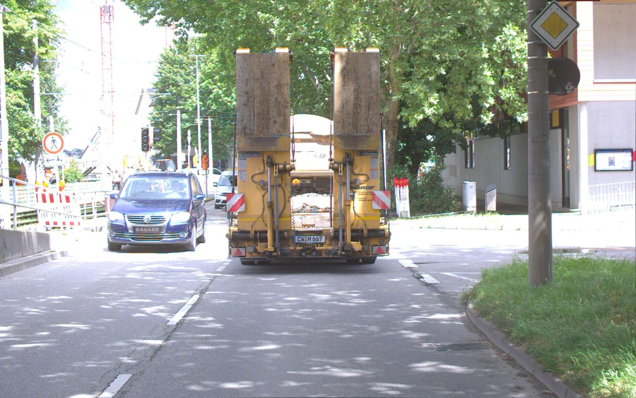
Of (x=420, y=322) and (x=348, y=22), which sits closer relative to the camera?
(x=420, y=322)

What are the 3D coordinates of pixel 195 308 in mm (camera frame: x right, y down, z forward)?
(-1422, 1331, 13389)

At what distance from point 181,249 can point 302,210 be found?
390cm

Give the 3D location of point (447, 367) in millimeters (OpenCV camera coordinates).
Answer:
(1075, 1409, 9314)

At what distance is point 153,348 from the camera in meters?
10.3

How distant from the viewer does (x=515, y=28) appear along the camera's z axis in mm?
33870

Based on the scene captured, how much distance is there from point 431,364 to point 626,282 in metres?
3.95

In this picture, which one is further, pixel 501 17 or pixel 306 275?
pixel 501 17

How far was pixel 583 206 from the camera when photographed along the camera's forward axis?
39.8 meters

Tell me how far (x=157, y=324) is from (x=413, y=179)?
28.4 metres

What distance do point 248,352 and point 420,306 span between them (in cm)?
394

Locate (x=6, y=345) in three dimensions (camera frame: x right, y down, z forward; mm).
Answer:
(-2821, 1365, 10343)

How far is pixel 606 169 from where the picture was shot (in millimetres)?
39196

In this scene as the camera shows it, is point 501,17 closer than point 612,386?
No

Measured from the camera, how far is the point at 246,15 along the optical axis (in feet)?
127

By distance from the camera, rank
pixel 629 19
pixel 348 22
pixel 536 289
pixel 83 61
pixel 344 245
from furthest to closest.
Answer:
pixel 83 61 → pixel 629 19 → pixel 348 22 → pixel 344 245 → pixel 536 289

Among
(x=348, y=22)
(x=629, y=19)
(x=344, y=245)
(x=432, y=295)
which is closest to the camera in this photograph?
(x=432, y=295)

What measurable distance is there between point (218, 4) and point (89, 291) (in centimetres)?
2626

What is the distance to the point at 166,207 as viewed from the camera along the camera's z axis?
921 inches

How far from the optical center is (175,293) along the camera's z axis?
15017 millimetres

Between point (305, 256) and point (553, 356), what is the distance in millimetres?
9263

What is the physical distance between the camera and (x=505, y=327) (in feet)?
34.5

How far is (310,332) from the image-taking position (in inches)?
446
